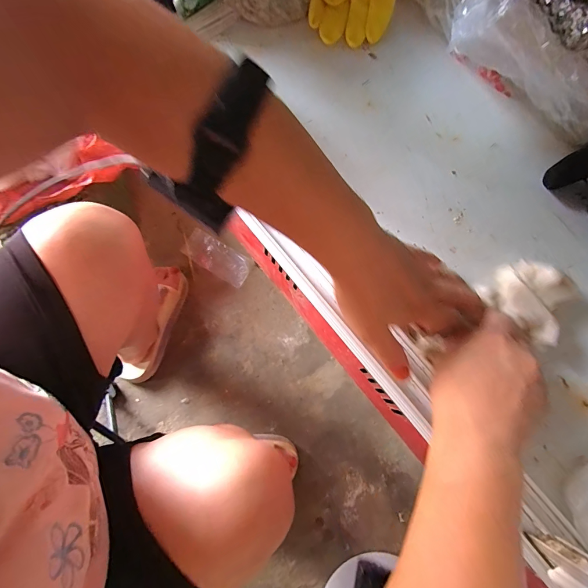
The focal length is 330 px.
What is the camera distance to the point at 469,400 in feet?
0.774

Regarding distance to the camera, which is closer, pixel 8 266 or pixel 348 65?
pixel 8 266

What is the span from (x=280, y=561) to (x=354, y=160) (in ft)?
2.436

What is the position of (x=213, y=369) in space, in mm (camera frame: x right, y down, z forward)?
(-178, 168, 733)

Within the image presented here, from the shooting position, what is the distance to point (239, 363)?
73.4 cm

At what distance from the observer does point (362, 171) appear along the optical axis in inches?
14.74

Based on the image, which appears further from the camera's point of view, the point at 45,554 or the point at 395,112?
the point at 395,112

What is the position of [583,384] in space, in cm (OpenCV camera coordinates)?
(29.1, 9.1, 33.3)

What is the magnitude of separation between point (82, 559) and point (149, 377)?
52.4 cm

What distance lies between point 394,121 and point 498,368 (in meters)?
0.299

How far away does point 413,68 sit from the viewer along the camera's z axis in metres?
0.405

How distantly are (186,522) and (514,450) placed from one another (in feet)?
0.847

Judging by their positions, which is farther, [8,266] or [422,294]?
[8,266]

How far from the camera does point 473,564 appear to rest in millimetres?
181

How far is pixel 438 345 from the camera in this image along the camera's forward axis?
30.9 cm

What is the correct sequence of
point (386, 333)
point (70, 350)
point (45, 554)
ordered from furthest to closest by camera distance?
1. point (70, 350)
2. point (386, 333)
3. point (45, 554)

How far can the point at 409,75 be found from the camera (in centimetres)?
40.3

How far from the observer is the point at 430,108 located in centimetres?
39.4

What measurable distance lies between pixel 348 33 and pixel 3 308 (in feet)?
1.718

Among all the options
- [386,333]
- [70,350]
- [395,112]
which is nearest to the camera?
[386,333]

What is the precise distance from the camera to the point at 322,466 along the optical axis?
68.0cm

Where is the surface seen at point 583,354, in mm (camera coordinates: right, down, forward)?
(293, 61, 335)

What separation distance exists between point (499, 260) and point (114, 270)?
412mm
